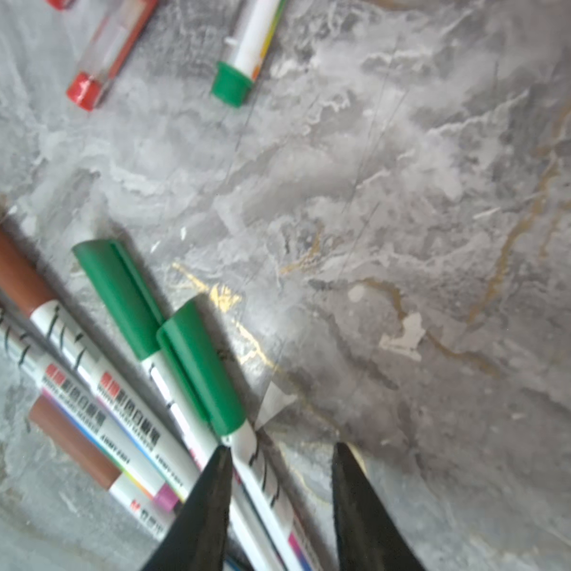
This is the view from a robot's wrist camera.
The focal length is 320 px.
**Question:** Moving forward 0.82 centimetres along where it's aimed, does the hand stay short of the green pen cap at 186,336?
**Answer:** Yes.

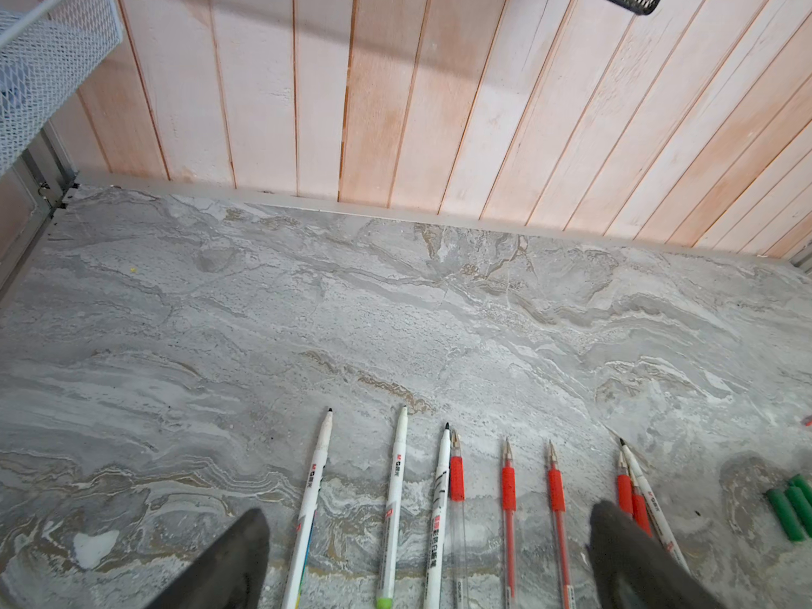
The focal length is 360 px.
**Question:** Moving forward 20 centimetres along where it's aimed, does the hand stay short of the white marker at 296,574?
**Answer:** No.

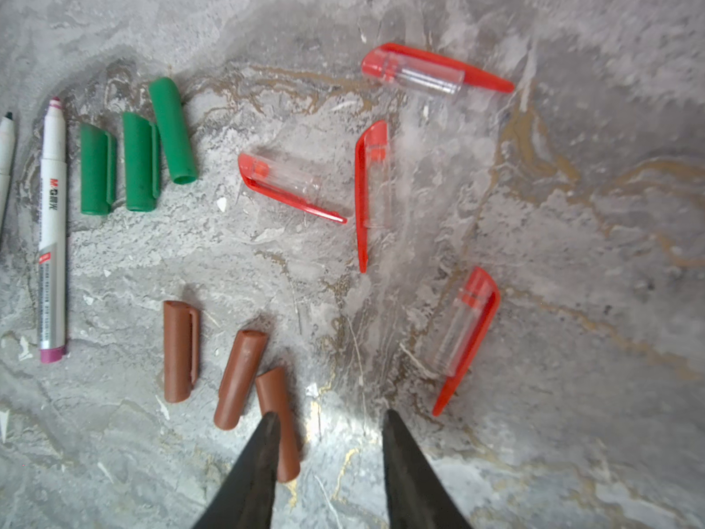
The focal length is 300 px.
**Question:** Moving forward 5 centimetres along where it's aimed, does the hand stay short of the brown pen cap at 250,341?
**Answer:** No.

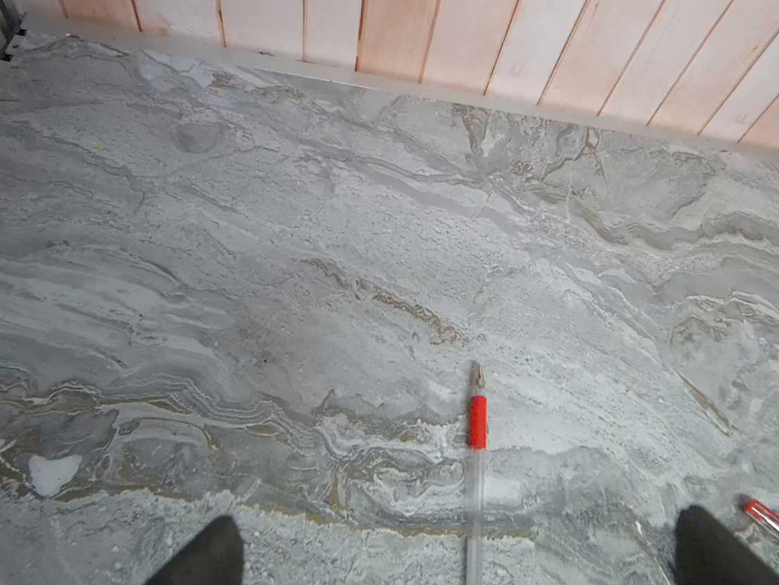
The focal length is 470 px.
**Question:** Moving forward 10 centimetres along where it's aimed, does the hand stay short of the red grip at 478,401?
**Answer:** Yes.

